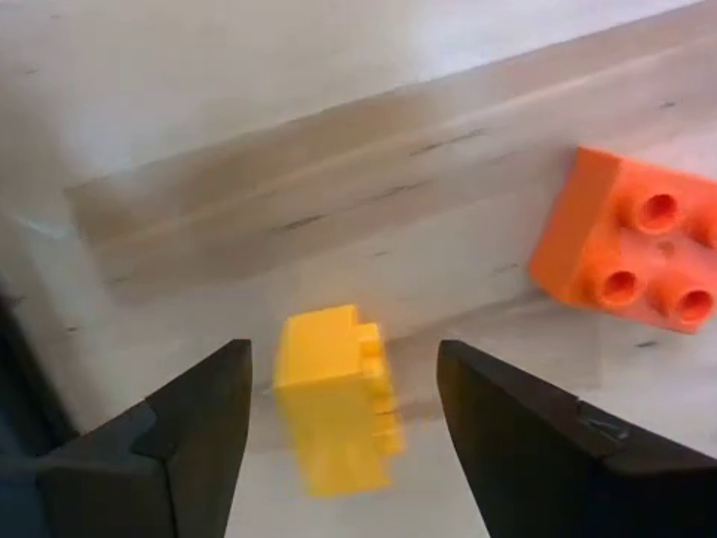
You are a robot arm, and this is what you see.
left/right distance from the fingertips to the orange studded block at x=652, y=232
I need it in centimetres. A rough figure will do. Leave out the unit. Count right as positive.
6
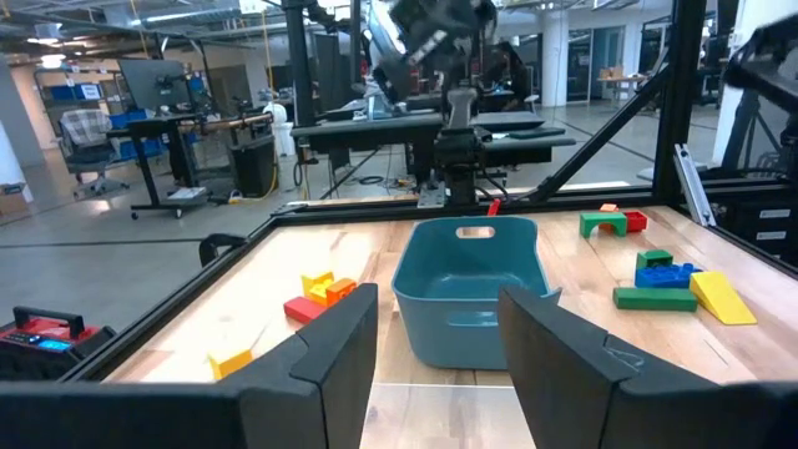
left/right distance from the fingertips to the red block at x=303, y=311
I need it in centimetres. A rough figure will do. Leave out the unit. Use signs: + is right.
-12
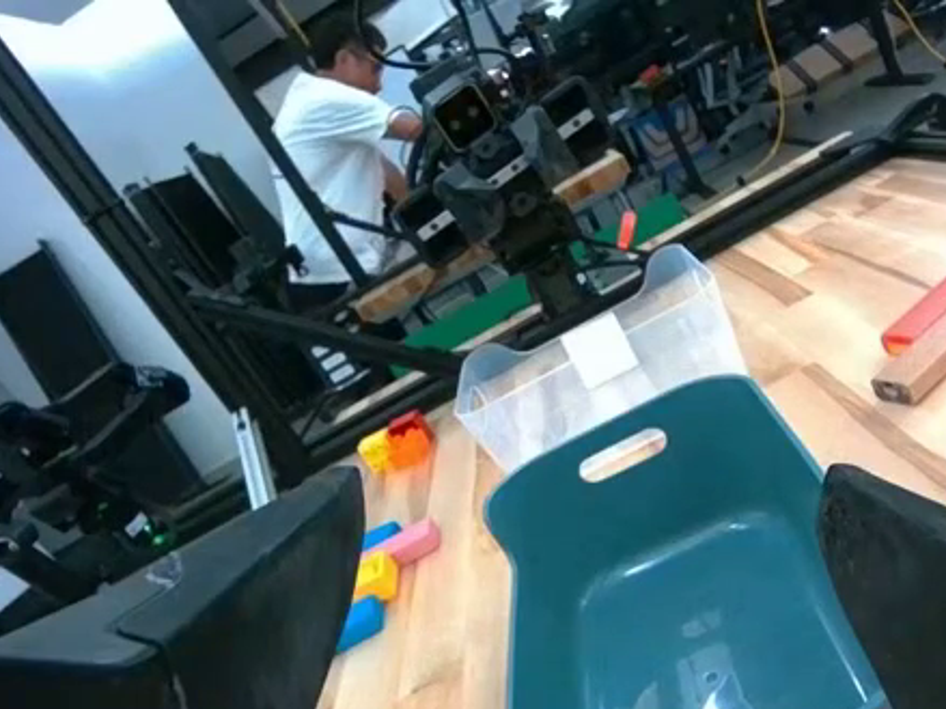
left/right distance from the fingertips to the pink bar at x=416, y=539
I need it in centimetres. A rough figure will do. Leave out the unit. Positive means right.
-10
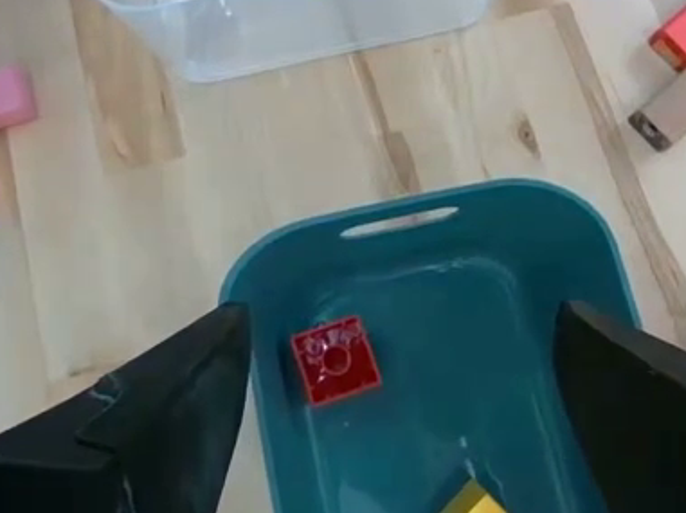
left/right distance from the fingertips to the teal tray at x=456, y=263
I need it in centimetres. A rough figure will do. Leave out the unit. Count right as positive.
4
